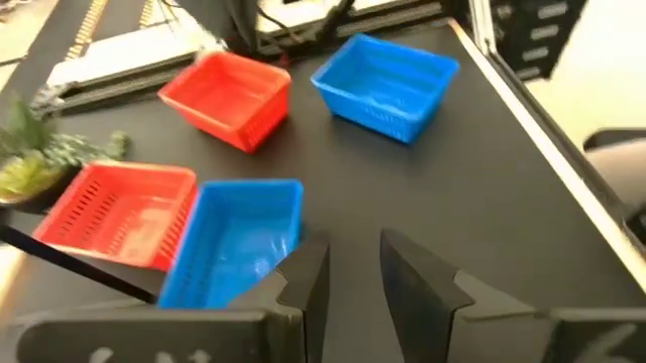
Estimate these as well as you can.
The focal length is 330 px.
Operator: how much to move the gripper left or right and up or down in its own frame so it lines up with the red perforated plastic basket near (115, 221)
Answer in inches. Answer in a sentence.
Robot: The alignment correction needed for the red perforated plastic basket near (115, 221) in the end effector's frame is 11.1 in to the left and 5.2 in down.
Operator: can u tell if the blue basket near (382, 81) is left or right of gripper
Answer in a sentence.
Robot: The lateral correction needed for the blue basket near (382, 81) is to the right.
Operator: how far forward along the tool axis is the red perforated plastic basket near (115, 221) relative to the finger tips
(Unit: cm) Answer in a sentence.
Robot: The along-axis distance from the fingertips to the red perforated plastic basket near (115, 221) works out to 27.7 cm.
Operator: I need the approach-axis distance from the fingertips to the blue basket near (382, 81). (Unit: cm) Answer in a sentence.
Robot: The approach-axis offset between the TCP and the blue basket near (382, 81) is 40.8 cm.
